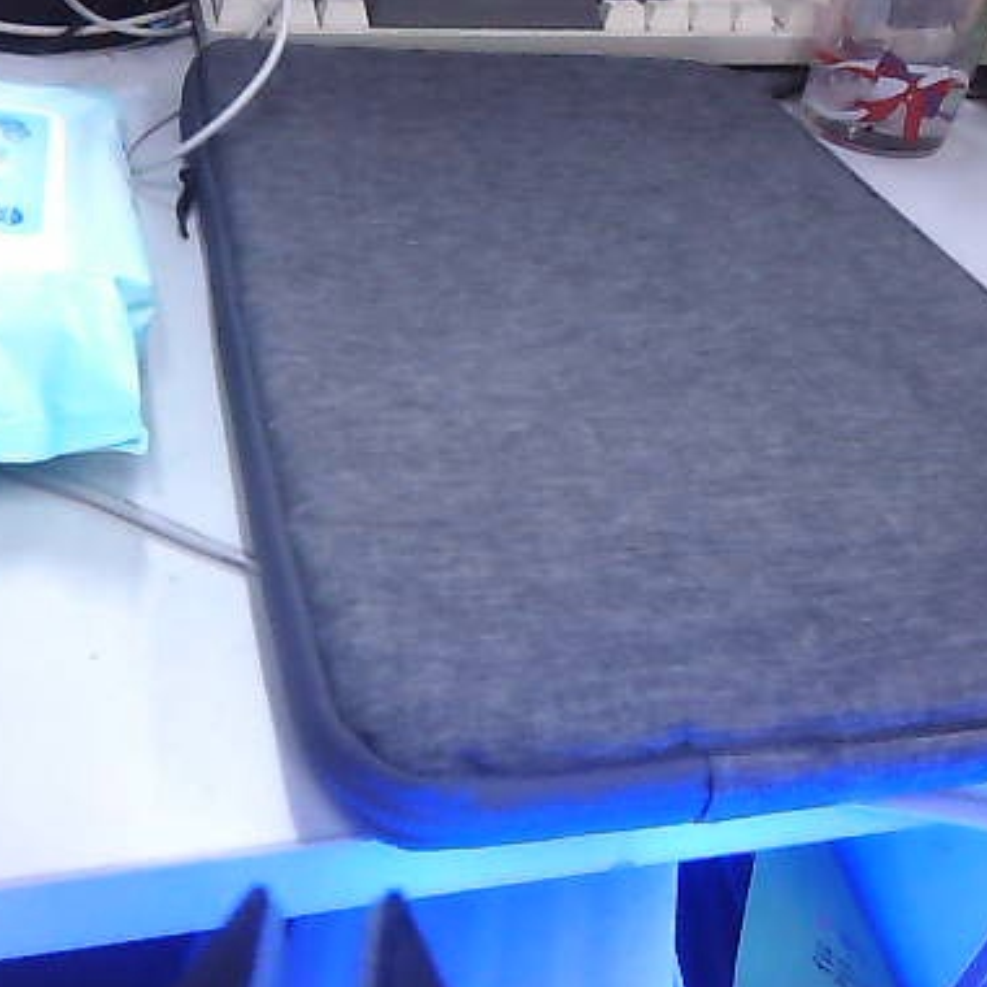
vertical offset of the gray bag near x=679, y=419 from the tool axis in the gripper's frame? down: 7.7cm
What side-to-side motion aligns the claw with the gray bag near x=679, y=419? right: 7.4cm
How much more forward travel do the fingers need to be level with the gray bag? 22.8cm
